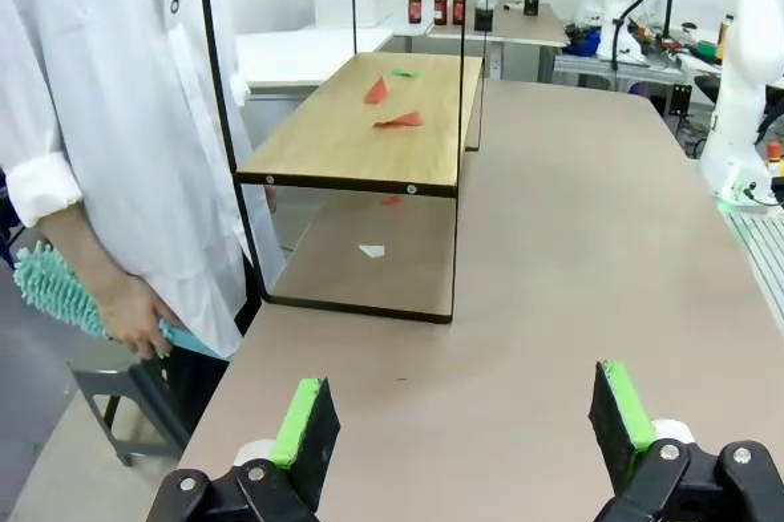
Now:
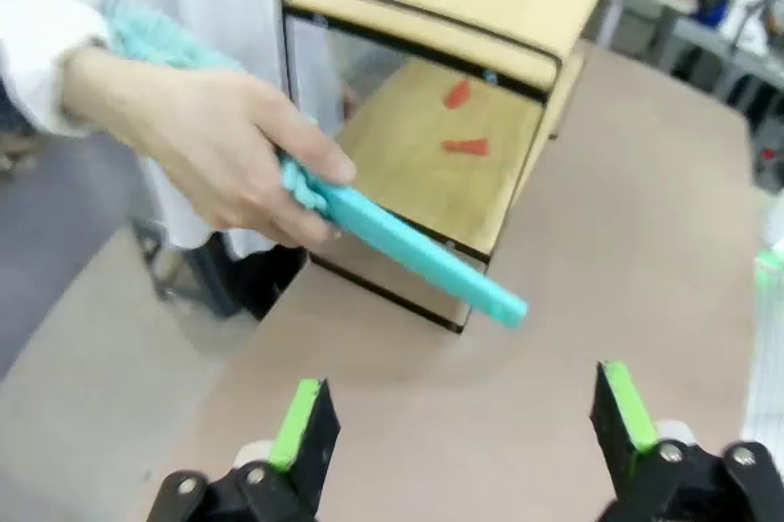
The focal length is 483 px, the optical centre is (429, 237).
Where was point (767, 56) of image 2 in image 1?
[648, 61]
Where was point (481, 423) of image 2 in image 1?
[511, 400]
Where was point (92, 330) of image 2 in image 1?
[62, 504]
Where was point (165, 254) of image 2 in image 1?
[119, 412]
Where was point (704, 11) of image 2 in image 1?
[577, 42]
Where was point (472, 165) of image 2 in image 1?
[409, 133]
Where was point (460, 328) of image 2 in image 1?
[448, 318]
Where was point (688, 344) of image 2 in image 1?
[686, 269]
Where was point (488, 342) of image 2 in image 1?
[483, 322]
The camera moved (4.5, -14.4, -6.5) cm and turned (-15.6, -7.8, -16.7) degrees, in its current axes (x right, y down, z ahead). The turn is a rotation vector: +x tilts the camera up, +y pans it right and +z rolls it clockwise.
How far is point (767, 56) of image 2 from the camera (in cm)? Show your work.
Match in image 1: (648, 61)
Lens distortion: too large to triangulate
Estimated depth: about 157.8 cm
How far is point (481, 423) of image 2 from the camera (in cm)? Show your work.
Match in image 1: (511, 400)
Lens distortion: too large to triangulate
Estimated depth: about 48.9 cm
